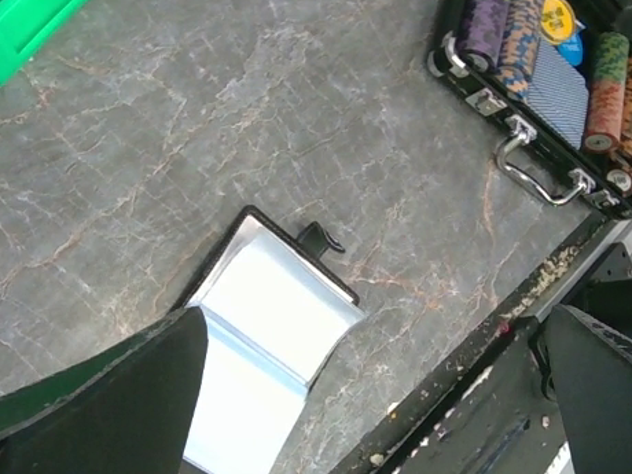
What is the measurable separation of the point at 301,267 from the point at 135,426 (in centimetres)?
27.2

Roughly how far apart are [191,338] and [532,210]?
1.563 feet

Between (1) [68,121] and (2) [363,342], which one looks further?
(2) [363,342]

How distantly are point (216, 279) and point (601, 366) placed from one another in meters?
0.28

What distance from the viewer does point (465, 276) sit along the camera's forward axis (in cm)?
48.7

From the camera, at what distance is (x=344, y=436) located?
39.8 centimetres

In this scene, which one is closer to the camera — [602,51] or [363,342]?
[363,342]

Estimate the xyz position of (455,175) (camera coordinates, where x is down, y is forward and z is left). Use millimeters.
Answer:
(-53, 499, -120)

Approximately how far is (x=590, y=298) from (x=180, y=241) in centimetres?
39.2

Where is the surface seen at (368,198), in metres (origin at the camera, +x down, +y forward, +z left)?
(-0.029, 0.444, -0.040)

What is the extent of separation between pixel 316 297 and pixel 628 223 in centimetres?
44.2

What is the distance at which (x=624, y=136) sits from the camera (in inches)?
23.26

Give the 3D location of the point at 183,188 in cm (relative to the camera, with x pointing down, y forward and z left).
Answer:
(-2.8, 36.6, 7.8)

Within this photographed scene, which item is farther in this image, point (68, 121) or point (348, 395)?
point (348, 395)

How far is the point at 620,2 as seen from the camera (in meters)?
0.62

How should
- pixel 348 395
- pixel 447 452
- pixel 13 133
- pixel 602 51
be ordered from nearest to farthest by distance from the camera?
pixel 13 133
pixel 348 395
pixel 447 452
pixel 602 51

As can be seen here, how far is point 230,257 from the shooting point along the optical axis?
36.9 centimetres

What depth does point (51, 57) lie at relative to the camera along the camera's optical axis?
0.34 metres

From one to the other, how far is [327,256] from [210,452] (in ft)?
0.48

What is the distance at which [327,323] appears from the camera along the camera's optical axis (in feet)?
1.27

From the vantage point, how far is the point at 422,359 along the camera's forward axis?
0.45m

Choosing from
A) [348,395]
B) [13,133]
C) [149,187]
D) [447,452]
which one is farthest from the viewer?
[447,452]

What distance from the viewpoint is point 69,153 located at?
33.5cm
